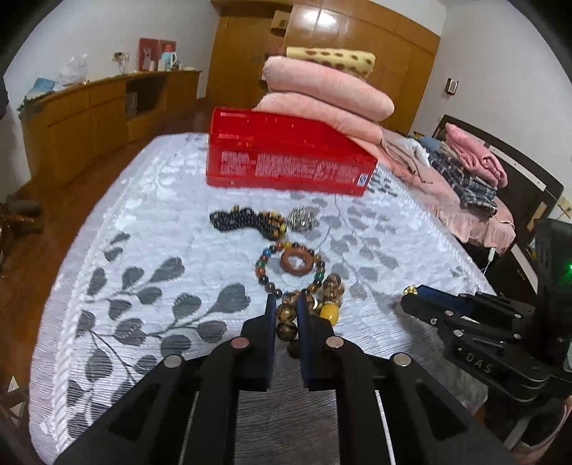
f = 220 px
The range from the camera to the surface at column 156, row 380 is 49 mm.
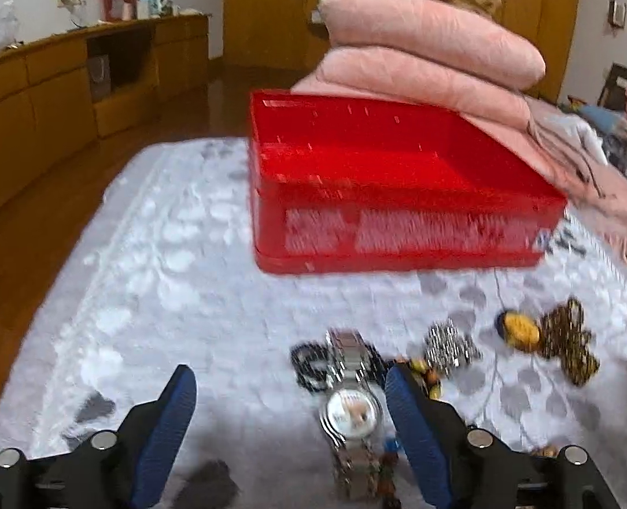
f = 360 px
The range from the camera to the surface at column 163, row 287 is 206 mm.
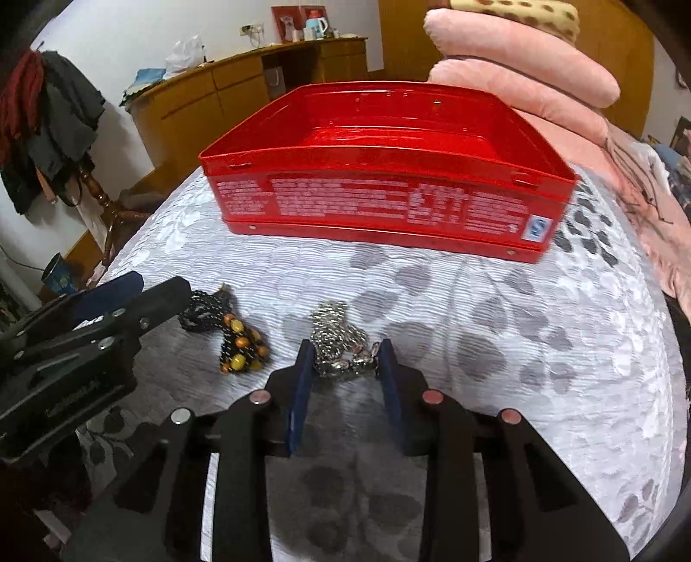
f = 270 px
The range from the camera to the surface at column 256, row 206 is 166 mm.
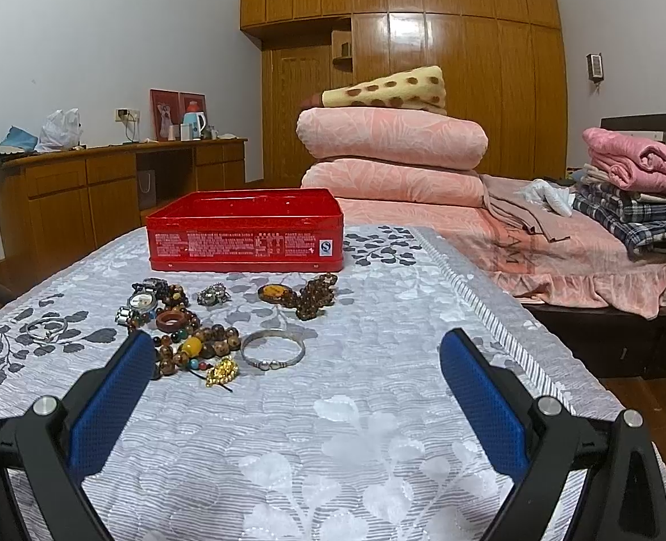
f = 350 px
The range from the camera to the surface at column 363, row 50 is 3019 mm.
